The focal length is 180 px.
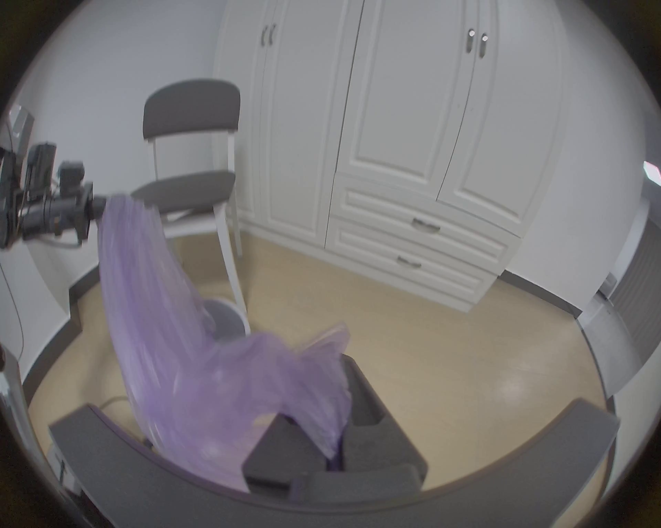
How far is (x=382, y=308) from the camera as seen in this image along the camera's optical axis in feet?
2.405

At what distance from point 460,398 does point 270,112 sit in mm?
1327

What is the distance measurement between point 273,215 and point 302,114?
0.509 m

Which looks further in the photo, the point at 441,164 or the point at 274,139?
the point at 274,139

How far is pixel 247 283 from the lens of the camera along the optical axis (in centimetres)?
73.9

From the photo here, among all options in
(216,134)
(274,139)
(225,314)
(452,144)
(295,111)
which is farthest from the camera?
(216,134)

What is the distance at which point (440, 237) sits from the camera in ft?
2.038

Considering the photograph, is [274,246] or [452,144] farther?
[274,246]

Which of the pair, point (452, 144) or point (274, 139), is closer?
point (452, 144)

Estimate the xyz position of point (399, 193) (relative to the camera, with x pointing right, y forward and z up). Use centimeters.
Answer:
(25.5, 60.7, 26.0)

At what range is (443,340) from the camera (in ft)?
2.039

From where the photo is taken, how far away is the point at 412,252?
0.709 metres

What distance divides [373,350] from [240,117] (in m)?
1.169

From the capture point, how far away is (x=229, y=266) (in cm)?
48.0

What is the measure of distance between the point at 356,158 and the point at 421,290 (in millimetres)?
648

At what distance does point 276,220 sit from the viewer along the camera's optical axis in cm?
91.9

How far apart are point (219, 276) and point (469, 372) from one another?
3.673ft

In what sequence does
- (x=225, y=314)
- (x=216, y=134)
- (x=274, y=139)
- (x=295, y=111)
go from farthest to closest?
(x=216, y=134)
(x=274, y=139)
(x=295, y=111)
(x=225, y=314)

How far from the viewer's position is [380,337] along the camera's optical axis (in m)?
0.619

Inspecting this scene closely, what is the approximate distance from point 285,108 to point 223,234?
59.4cm

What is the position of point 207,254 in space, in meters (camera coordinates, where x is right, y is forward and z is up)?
(-0.670, 0.849, 0.052)

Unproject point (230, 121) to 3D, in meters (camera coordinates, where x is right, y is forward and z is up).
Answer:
(-0.370, 0.492, 0.525)

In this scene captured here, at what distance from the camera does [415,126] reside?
0.466m
